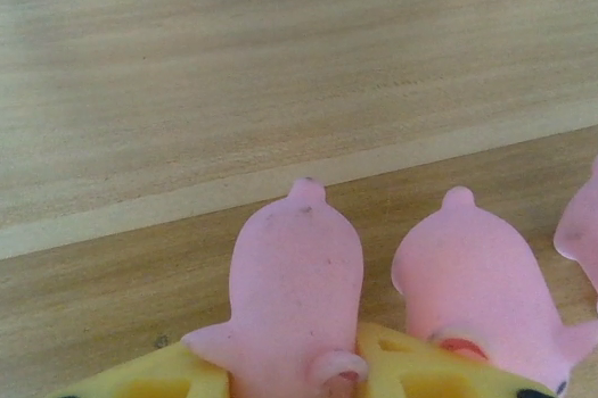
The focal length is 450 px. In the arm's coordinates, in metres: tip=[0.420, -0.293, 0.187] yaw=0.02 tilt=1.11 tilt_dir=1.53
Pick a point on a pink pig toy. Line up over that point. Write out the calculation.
Pink pig toy: at (295, 296)
Where the gripper would land: (297, 347)
Error right in the image: about -0.002 m
Error up in the image: about 0.000 m
Image right, in the arm's axes = (cos(yaw), sin(yaw)) = (cos(0.02), sin(0.02)) = (1.000, 0.020)
Image up, in the arm's axes = (-sin(yaw), cos(yaw)) = (-0.020, 1.000)
Move = error right * image right + error up * image up = -0.002 * (1.000, 0.020) + 0.000 * (-0.020, 1.000) = (-0.002, 0.000) m
New position = tip + move = (0.420, -0.293) + (-0.002, 0.000) = (0.418, -0.293) m
Length of the move = sqrt((-0.002)^2 + 0.000^2) = 0.002 m
Lined up before the move (within 0.02 m)? 0.002 < 0.02, so yes
